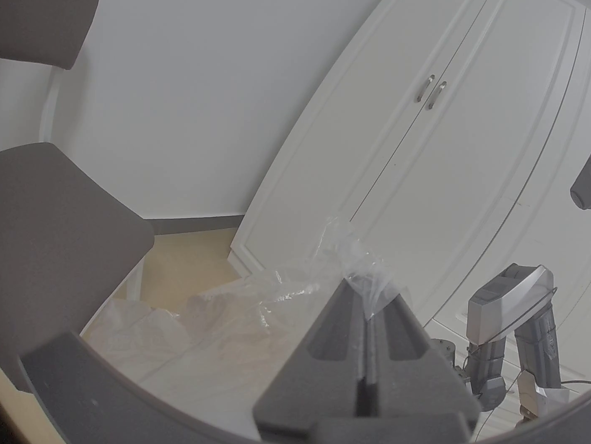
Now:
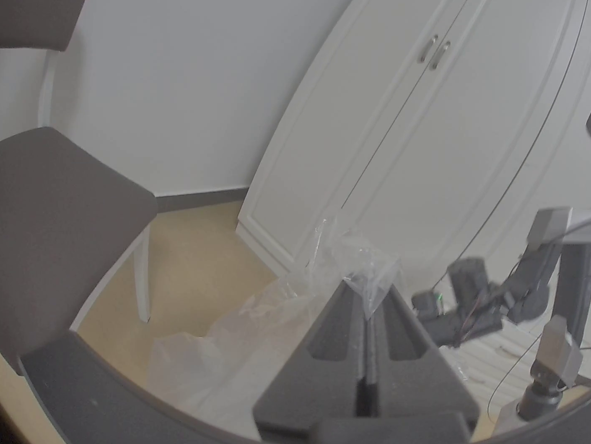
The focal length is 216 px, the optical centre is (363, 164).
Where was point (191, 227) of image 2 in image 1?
[184, 252]
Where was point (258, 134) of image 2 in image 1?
[256, 163]
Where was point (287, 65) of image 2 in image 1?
[287, 97]
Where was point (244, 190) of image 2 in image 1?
[239, 217]
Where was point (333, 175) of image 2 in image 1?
[328, 210]
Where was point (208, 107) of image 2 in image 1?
[208, 135]
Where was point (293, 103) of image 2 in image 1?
[291, 136]
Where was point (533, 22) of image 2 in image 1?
[527, 61]
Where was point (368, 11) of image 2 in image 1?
[368, 48]
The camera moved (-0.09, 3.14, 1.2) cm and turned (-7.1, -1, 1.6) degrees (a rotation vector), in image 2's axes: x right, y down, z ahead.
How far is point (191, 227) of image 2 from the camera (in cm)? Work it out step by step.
In image 1: (184, 252)
Lens distortion: too large to triangulate
Depth ≈ 76.5 cm
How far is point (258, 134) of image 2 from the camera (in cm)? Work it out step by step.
In image 1: (256, 163)
Lens distortion: too large to triangulate
Depth ≈ 101.4 cm
